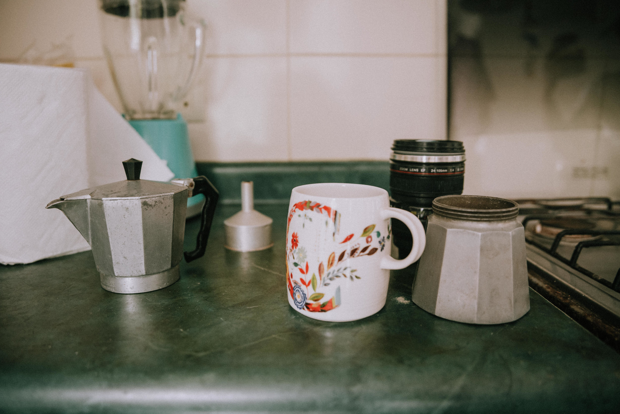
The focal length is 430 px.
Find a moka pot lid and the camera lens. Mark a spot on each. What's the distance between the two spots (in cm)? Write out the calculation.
Moka pot lid: pixel (127, 186), depth ≈ 36.2 cm
Camera lens: pixel (423, 179), depth ≈ 40.9 cm
Offset across the image ≈ 26.2 cm
Depth offset = 40.9 − 36.2 = 4.7 cm
Straight-line distance = √(offset across the image² + depth offset²) = √(26.2² + 4.7²) = 26.6 cm
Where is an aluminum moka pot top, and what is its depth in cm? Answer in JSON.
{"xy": [138, 227], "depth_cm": 35.0}
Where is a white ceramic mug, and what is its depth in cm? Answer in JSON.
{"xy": [342, 250], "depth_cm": 30.4}
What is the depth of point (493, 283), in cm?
30.8
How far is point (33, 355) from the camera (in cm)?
28.3
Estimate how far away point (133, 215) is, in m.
0.35
